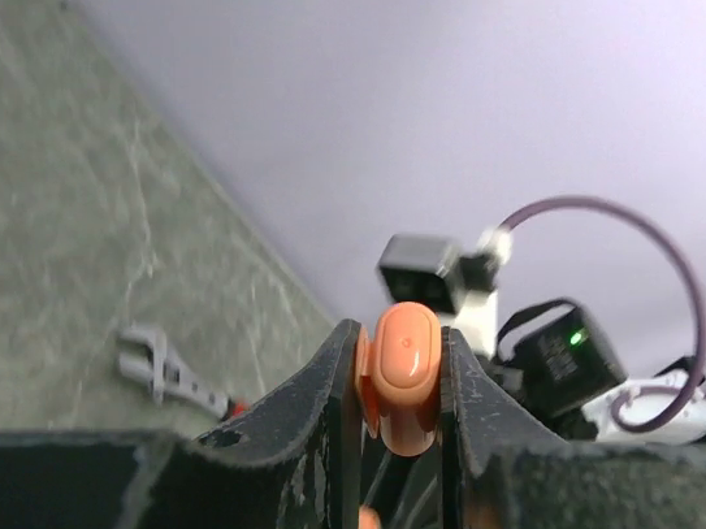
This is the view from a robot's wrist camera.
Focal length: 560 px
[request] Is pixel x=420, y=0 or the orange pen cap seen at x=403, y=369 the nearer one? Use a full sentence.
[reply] Between the orange pen cap seen at x=403, y=369 and pixel x=420, y=0, the nearer to the camera turns out to be the orange pen cap seen at x=403, y=369.
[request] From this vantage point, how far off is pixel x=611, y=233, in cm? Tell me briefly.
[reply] The distance from the camera to pixel x=611, y=233 is 69.6cm.
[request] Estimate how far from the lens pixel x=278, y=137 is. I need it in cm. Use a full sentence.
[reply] Seen from the camera, pixel x=278, y=137 lies at a depth of 80.0cm.
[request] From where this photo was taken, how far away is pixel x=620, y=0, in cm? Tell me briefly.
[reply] From the lens, pixel x=620, y=0 is about 60.4cm away.
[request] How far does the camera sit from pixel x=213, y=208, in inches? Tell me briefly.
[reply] Pixel x=213, y=208 is at a depth of 30.0in.
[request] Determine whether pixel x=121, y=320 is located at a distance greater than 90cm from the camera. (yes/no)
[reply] no
